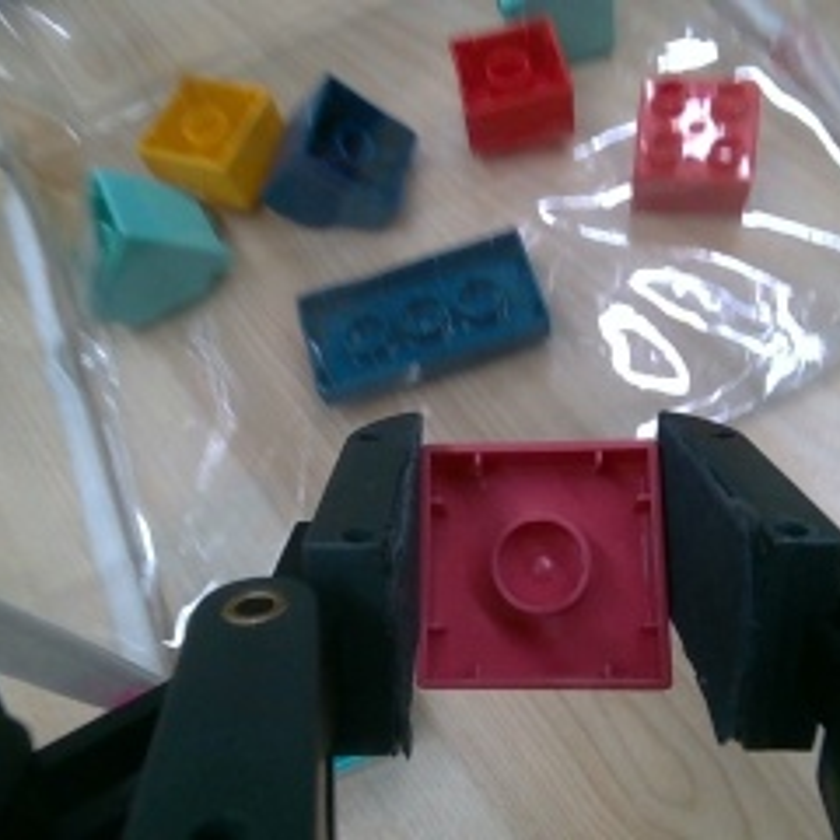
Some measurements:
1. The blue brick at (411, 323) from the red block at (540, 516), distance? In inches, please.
4.7
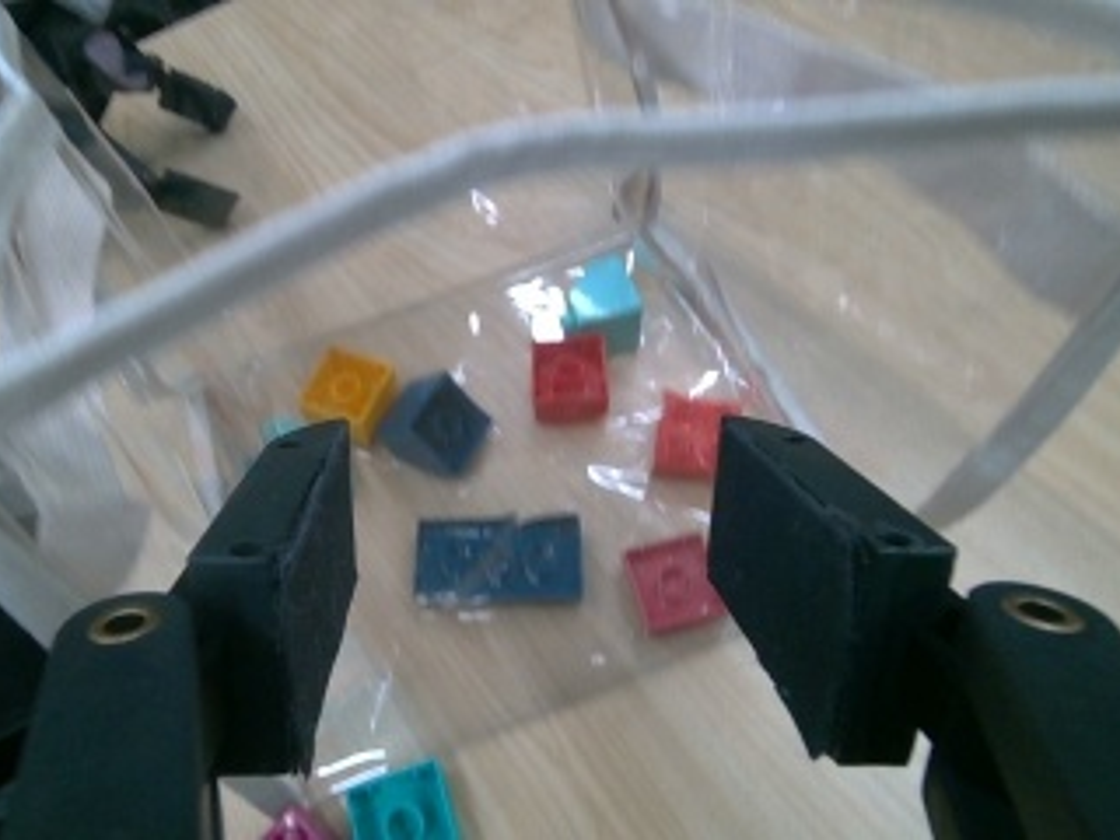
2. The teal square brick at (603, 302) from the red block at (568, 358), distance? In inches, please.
1.1
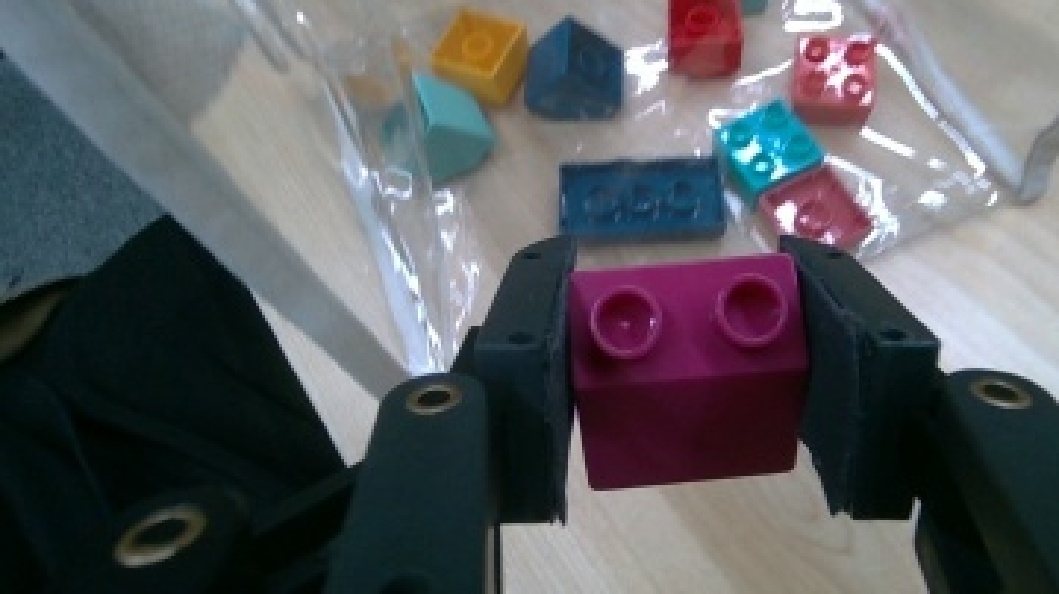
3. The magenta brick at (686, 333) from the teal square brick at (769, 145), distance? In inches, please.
6.7
